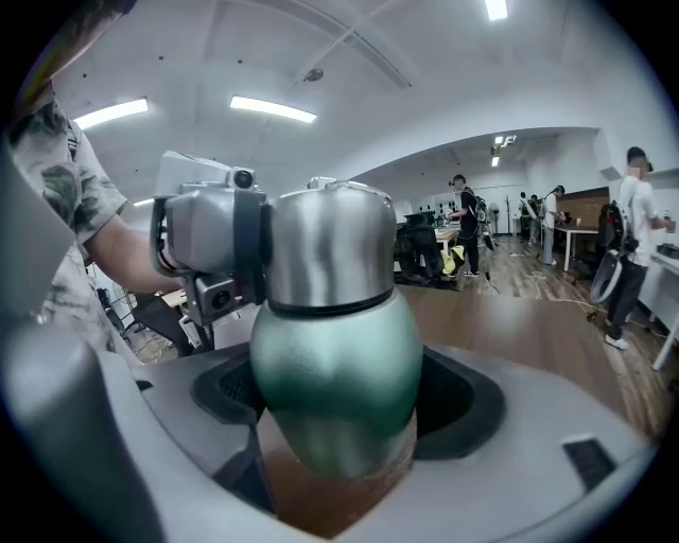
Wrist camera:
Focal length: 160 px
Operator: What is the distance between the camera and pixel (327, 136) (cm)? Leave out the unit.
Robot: 328.6
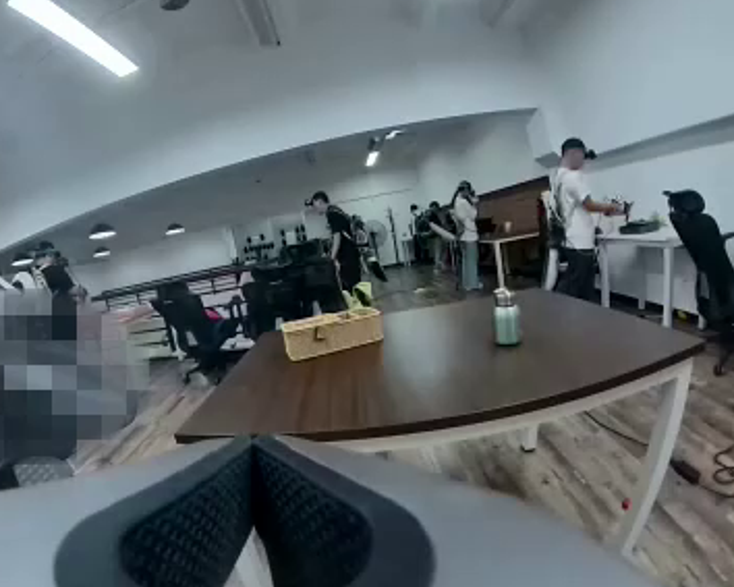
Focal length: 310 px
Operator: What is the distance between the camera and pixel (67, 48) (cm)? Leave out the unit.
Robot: 174.9
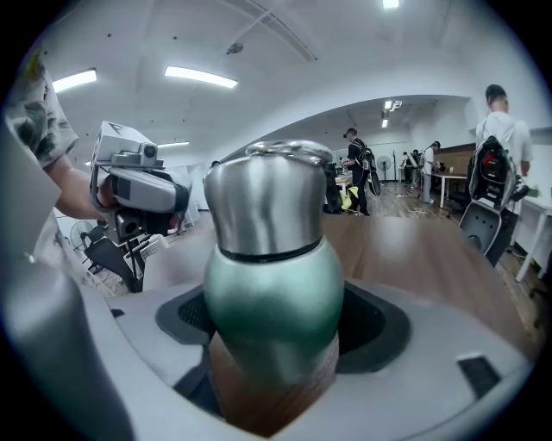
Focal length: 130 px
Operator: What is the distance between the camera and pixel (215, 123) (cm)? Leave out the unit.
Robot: 403.8
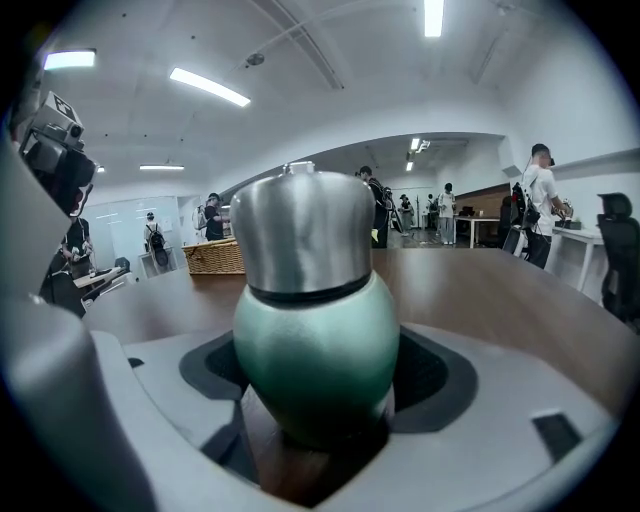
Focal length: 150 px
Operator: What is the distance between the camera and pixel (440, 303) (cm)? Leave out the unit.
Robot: 18.4
